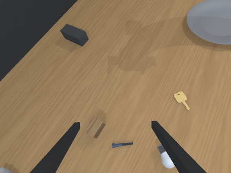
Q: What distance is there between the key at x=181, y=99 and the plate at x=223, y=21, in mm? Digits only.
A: 273
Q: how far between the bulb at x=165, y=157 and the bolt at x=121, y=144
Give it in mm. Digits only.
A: 87
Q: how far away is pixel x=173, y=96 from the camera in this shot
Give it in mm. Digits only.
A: 326
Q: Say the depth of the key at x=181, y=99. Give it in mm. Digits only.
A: 317
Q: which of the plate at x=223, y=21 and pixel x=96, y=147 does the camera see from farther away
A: plate at x=223, y=21
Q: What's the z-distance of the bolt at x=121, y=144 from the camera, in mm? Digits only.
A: 289
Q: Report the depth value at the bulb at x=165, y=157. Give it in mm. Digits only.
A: 256
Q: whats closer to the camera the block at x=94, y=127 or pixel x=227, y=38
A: block at x=94, y=127
